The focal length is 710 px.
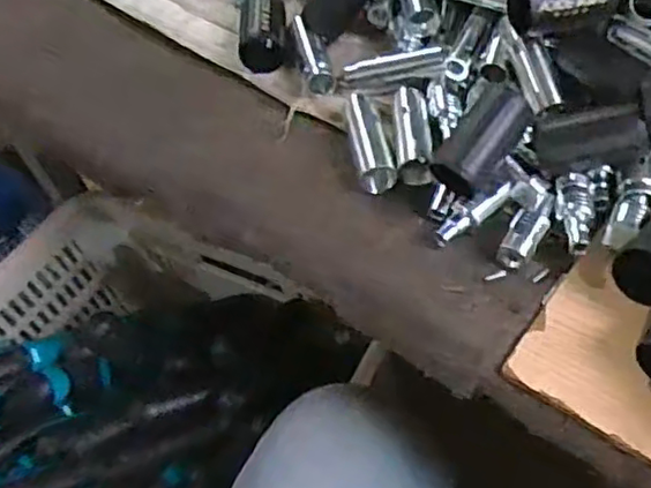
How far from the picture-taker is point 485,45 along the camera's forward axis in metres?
0.464

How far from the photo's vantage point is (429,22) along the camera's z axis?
499mm

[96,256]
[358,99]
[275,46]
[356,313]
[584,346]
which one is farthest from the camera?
[96,256]

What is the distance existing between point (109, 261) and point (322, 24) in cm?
50.0

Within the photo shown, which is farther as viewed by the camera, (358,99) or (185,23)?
(185,23)

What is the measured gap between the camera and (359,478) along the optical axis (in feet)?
1.556

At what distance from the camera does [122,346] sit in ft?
2.423

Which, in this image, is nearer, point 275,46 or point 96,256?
point 275,46

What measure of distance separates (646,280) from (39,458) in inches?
24.91

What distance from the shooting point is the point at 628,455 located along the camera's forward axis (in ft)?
1.067

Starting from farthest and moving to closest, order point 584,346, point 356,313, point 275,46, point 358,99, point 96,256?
point 96,256 > point 275,46 > point 358,99 > point 356,313 > point 584,346

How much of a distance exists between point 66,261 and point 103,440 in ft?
0.773

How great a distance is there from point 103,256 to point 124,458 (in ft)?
0.948

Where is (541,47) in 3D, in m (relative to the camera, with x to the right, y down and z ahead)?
(0.138, -0.125, 0.433)

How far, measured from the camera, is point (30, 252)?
0.808 m

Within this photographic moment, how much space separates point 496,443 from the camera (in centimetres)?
86.1

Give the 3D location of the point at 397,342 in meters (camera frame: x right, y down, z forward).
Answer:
(0.042, 0.054, 0.401)

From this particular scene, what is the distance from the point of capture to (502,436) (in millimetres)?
857

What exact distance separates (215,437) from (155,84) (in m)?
0.298

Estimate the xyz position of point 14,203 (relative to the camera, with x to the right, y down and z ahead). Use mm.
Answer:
(-488, -68, 1214)

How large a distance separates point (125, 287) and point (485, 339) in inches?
26.64

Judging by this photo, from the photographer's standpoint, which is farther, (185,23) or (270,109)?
(185,23)

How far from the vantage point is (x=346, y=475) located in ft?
1.550
